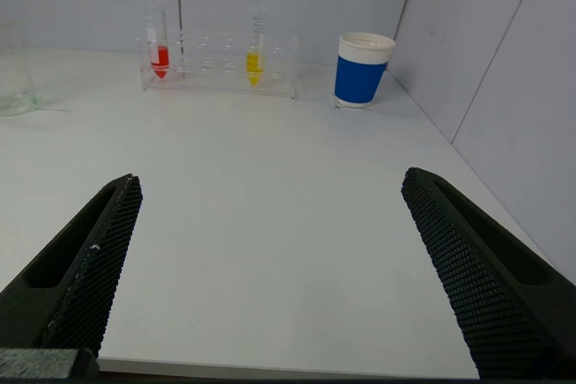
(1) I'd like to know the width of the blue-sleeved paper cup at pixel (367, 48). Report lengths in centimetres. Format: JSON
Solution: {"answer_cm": 6.2}
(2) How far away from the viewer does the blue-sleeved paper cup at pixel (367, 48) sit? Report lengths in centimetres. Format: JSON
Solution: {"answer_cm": 45.6}
